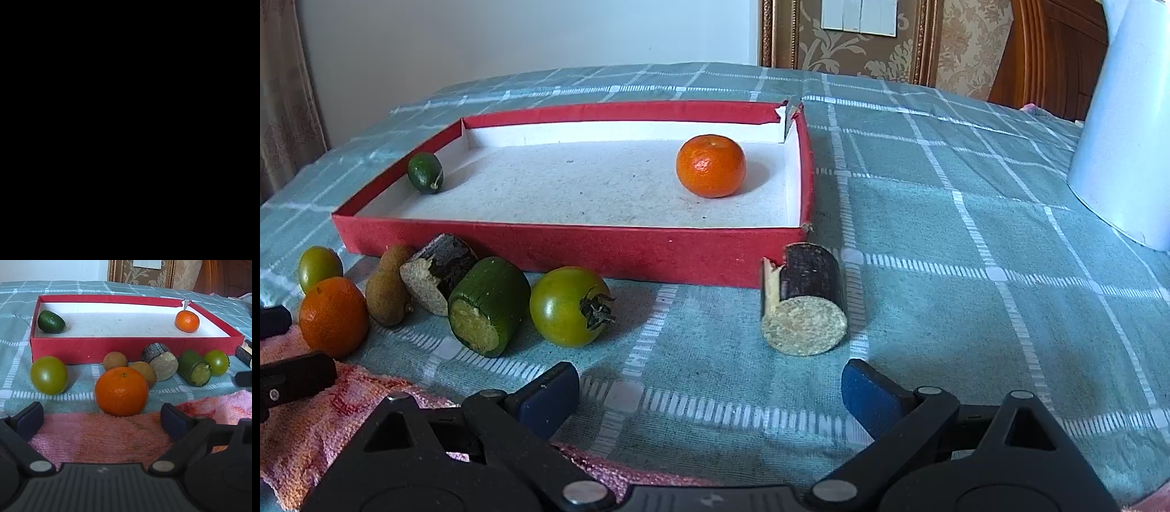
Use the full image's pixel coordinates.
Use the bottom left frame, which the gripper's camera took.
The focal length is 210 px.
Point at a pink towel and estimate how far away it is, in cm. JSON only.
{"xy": [108, 439], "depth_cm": 12.6}
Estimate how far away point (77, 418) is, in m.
0.15
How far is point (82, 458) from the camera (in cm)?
11.1
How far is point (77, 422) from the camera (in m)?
0.14
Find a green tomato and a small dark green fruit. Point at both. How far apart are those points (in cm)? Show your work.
Green tomato: pixel (49, 375), depth ~ 17.1 cm
Small dark green fruit: pixel (51, 322), depth ~ 28.2 cm
Difference across the image ~ 6.8 cm
Depth difference = 28.2 - 17.1 = 11.1 cm
Total distance = sqrt(difference across the image**2 + depth difference**2) = sqrt(6.8**2 + 11.1**2) = 13.0 cm
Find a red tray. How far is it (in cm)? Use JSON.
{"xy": [131, 347], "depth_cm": 23.1}
